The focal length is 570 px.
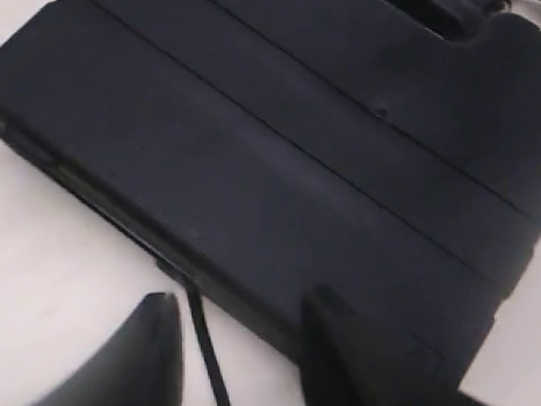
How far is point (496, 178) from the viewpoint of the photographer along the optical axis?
280 mm

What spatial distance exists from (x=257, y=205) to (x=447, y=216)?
89 mm

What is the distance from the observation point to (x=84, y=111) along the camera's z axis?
272 mm

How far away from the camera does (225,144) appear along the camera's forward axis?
274 millimetres

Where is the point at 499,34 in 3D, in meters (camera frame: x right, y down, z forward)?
(0.118, -0.087, 0.306)

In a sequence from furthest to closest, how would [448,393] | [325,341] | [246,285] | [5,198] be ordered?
[5,198], [246,285], [325,341], [448,393]

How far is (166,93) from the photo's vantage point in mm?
278

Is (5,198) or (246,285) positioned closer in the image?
(246,285)

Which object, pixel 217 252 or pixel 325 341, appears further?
pixel 217 252

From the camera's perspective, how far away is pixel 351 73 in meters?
0.29

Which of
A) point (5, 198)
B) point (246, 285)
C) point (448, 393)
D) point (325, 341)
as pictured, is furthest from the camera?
point (5, 198)

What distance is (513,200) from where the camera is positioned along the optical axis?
278 millimetres

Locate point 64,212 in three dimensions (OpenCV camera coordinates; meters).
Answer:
(-0.116, 0.006, 0.317)

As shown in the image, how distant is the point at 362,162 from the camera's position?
0.908 ft

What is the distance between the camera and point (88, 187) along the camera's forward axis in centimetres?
27.0

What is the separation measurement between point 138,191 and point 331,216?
0.297 feet

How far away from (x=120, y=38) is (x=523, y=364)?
0.882 feet

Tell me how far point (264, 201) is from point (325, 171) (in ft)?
0.11

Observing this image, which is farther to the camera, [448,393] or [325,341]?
[325,341]

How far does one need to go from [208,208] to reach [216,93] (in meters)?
0.06

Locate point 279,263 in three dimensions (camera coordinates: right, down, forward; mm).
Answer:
(4, 28, 259)

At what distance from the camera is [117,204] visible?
266mm

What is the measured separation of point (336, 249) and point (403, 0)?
0.478ft
